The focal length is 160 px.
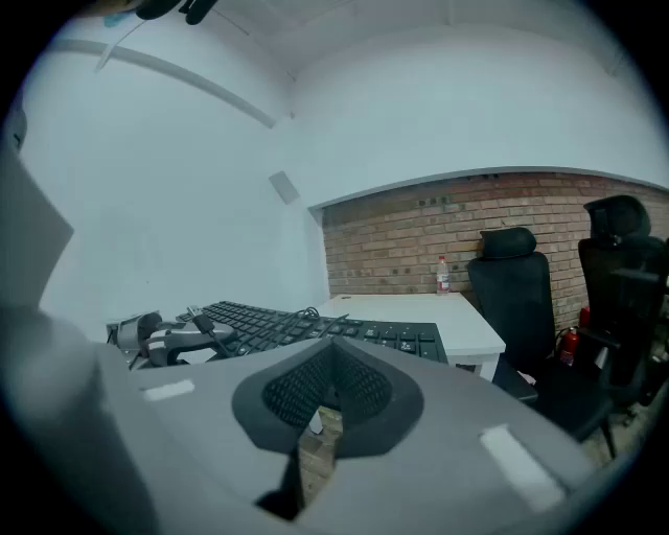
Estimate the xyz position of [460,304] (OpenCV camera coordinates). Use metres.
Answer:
(0.642, 0.205, 0.674)

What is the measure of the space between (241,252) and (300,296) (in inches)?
21.38

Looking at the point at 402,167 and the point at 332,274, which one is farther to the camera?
the point at 332,274

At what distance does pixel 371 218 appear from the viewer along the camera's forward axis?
3.803 ft

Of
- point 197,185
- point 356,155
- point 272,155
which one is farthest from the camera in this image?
point 272,155

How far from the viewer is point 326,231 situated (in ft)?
4.455

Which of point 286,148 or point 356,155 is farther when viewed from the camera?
point 286,148

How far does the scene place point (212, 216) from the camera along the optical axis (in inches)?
29.78

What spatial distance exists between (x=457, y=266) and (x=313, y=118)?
165.5 cm

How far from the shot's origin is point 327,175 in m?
1.082

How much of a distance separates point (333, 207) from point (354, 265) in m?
0.533

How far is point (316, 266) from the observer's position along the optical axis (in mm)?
1272

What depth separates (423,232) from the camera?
3.228 feet

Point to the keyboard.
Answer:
[304, 326]

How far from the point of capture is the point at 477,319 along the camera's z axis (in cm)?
48.1

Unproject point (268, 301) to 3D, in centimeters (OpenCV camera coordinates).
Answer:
(-45.7, 25.1, 101.3)

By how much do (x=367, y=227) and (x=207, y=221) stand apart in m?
1.064

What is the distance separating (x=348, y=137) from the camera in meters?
0.972
